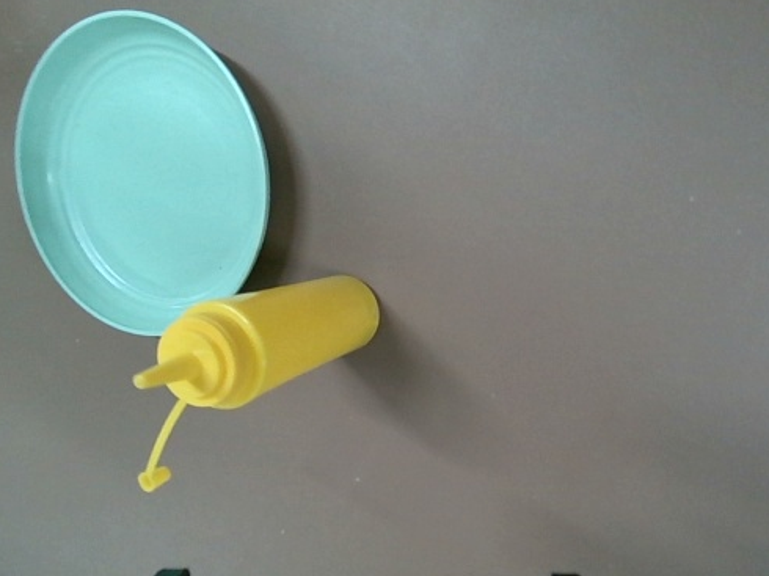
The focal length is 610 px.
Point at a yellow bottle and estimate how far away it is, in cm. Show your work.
Position in the image: (233, 347)
Endpoints: (198, 304), (260, 393)
Size in pixels = √((260 - 198)² + (393 - 304)²) = 108 px
Physical size ≈ 4.5 cm
Distance from the camera = focal length · physical size / size in pixels = 610 · 4.5 / 108 = 25.4 cm
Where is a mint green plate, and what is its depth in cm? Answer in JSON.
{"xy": [142, 174], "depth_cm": 40.6}
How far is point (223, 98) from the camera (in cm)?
36.9
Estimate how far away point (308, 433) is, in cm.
41.6
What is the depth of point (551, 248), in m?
0.334
